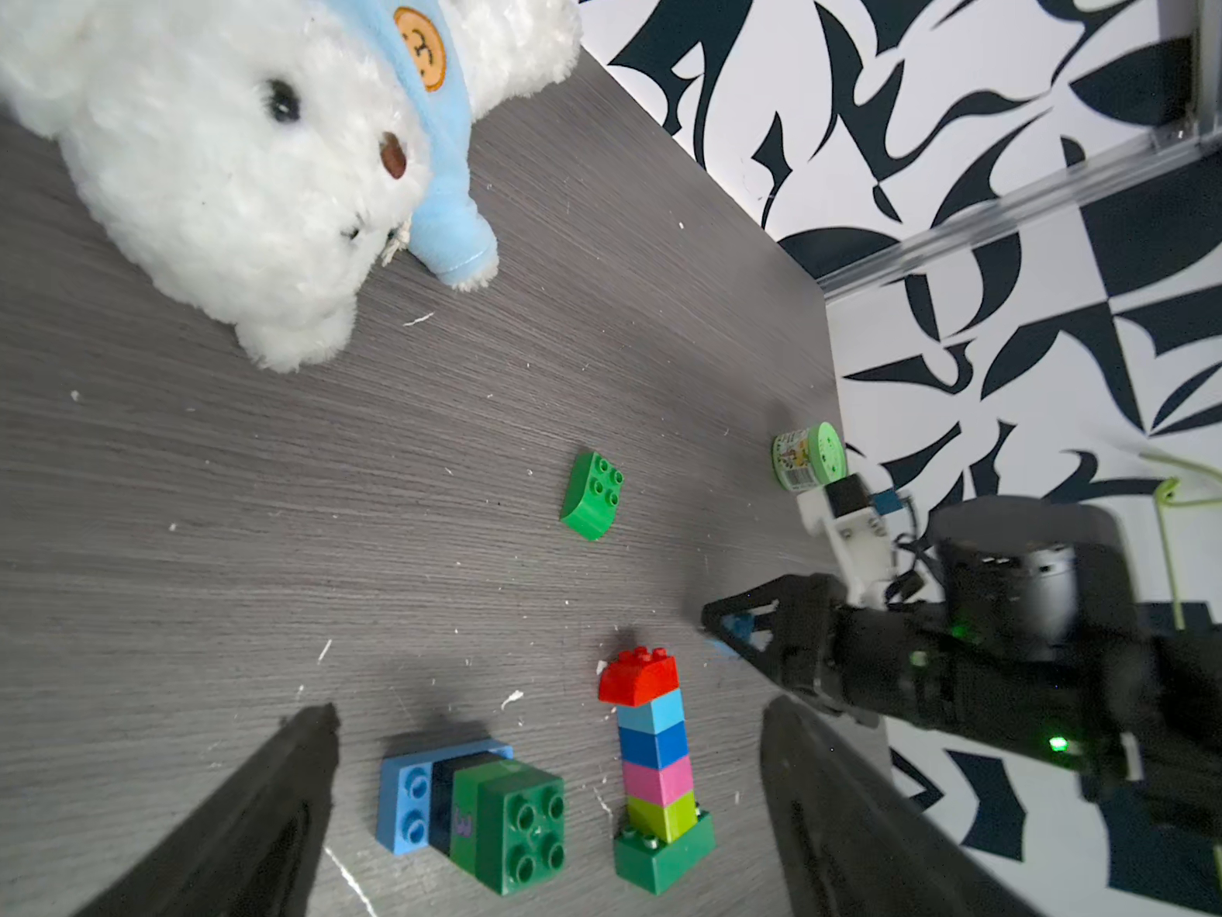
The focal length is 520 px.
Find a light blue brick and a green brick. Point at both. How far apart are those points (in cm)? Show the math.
Light blue brick: pixel (647, 719), depth ≈ 33.0 cm
Green brick: pixel (595, 486), depth ≈ 35.0 cm
Difference across the image ≈ 14.0 cm
Depth difference = 35.0 - 33.0 = 2.0 cm
Total distance = √(difference across the image² + depth difference²) = √(14.0² + 2.0²) = 14.1 cm
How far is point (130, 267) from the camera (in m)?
0.218
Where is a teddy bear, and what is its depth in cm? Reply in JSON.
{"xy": [259, 124], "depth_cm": 16.9}
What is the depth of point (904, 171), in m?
0.680
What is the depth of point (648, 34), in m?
0.527
